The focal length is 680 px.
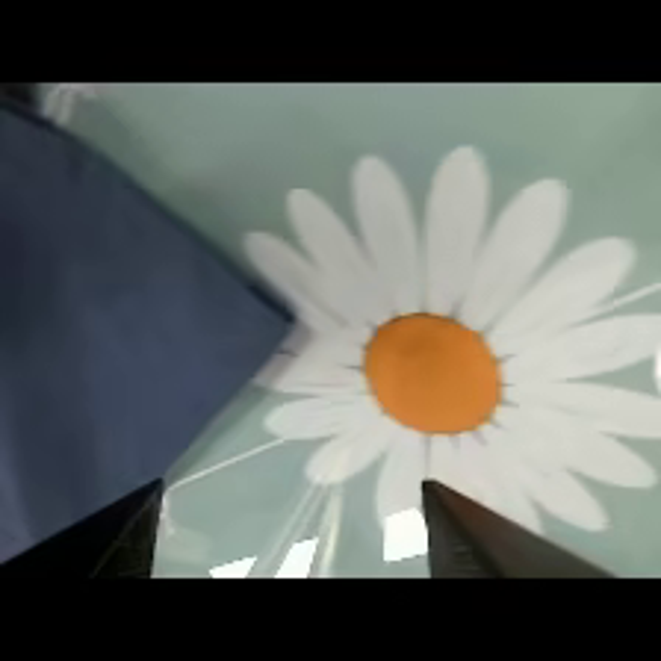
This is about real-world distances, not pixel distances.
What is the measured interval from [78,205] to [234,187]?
6.0 centimetres

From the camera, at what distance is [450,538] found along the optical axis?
0.570 feet

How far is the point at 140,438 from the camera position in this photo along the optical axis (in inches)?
10.70

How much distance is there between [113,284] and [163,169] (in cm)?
4.9

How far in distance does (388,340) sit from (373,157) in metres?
0.055

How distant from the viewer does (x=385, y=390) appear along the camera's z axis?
21.5 cm

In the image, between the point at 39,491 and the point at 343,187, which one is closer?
the point at 343,187

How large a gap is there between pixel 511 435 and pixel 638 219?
72 millimetres

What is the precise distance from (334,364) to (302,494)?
6.1cm

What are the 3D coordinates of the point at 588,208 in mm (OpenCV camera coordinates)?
(74, -39, 165)

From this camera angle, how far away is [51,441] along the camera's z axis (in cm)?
29.0

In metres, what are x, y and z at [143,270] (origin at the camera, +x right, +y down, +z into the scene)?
(-0.049, -0.033, 0.229)

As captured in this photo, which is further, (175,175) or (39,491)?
(39,491)

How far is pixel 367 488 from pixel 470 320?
7.7 cm

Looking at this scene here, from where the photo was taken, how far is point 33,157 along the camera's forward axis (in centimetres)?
22.3

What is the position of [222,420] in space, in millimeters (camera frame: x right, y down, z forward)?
(-24, 20, 250)

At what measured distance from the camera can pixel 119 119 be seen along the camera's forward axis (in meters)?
0.204

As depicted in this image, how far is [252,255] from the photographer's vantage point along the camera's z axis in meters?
0.210

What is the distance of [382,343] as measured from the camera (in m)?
0.207

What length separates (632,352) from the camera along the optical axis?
0.587 feet
